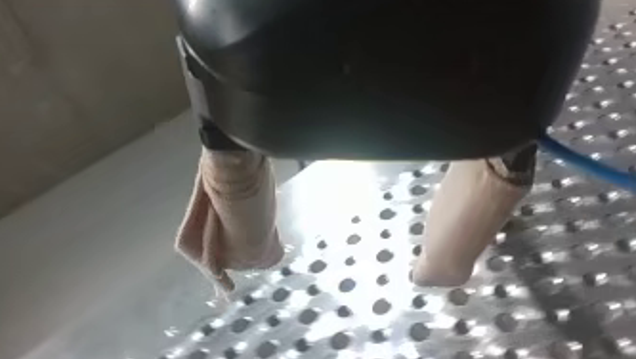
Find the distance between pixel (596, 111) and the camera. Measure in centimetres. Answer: 27.1 centimetres
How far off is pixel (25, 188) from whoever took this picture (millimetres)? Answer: 2187 millimetres
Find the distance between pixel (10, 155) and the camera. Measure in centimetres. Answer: 213.5 centimetres
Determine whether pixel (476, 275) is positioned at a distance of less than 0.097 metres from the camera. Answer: no
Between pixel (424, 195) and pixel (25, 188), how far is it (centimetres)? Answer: 224.0 centimetres
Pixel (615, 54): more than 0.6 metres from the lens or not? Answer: no
